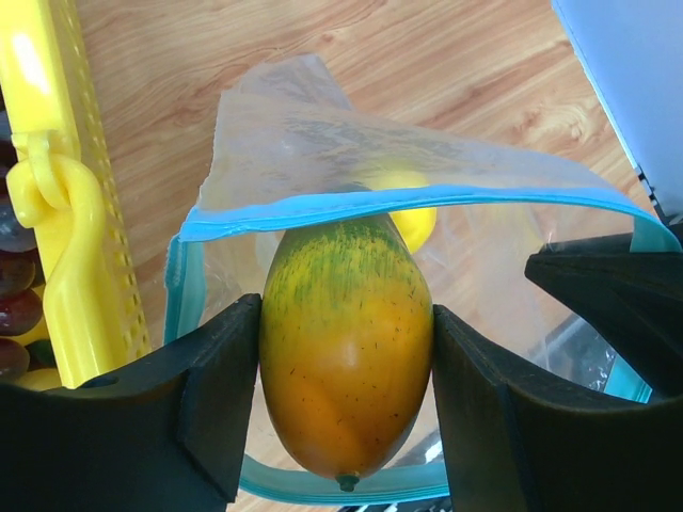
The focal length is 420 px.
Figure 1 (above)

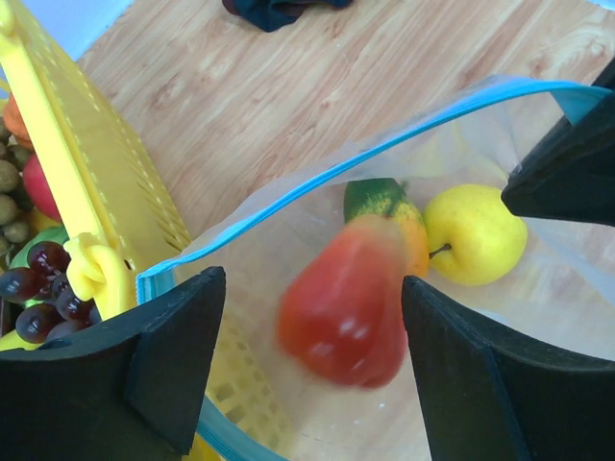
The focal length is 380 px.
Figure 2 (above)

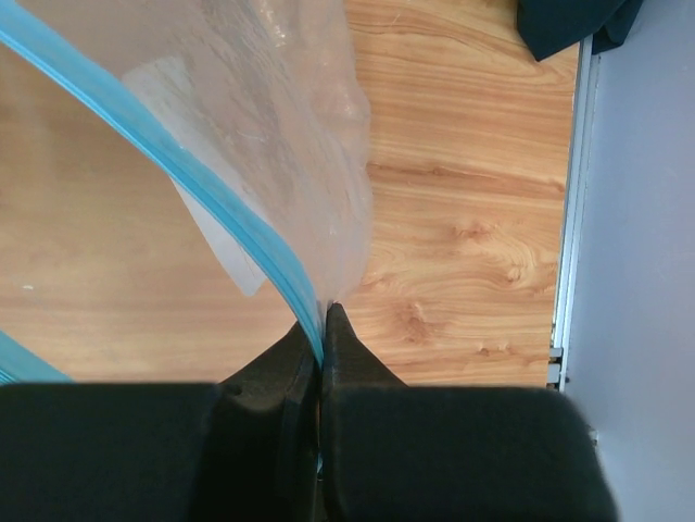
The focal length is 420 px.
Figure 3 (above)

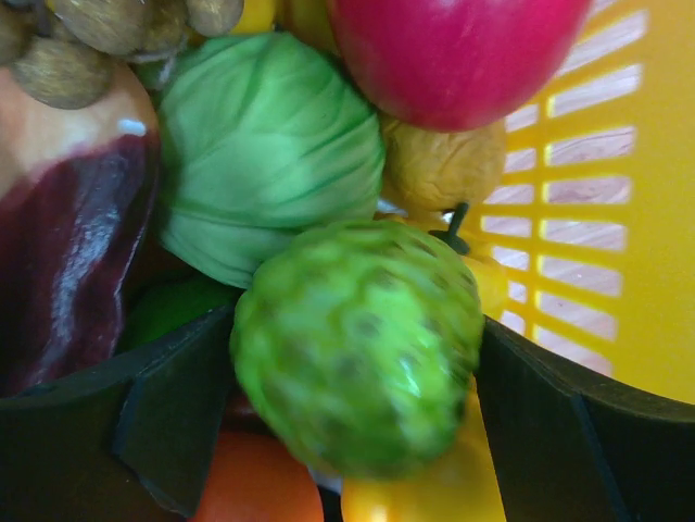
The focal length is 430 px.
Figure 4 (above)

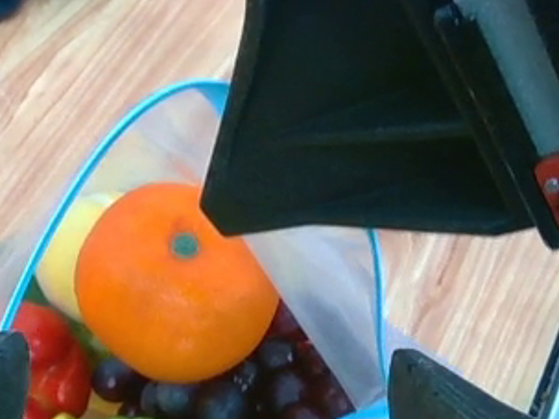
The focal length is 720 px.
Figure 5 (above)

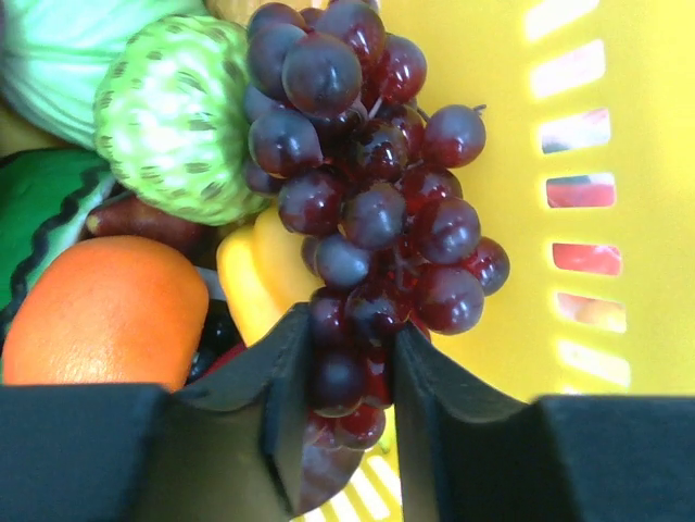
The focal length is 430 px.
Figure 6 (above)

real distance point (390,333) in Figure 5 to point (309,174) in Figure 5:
279 millimeters.
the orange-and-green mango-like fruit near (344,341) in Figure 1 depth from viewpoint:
109 millimeters.
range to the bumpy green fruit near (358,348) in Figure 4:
98 millimeters.
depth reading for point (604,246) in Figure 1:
137 millimeters.
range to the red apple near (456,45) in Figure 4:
109 millimeters.
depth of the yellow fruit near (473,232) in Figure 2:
274 millimeters.
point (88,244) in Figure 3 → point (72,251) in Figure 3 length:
12 millimeters.
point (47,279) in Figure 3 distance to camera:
323 millimeters.
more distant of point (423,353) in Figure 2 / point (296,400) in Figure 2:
Point (296,400) in Figure 2.
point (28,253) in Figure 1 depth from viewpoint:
150 millimeters.
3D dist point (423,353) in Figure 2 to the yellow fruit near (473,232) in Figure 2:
180 millimeters.
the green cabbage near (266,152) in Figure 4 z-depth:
130 millimeters.
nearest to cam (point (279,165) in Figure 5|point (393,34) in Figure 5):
Point (393,34) in Figure 5.
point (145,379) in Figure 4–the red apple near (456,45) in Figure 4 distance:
108 millimeters.
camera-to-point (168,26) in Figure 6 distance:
140 millimeters.
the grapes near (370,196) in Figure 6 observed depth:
112 millimeters.
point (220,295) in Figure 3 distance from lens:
357 millimeters.
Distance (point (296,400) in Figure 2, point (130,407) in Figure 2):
295 millimeters.
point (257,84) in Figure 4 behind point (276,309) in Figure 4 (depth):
21 millimeters.
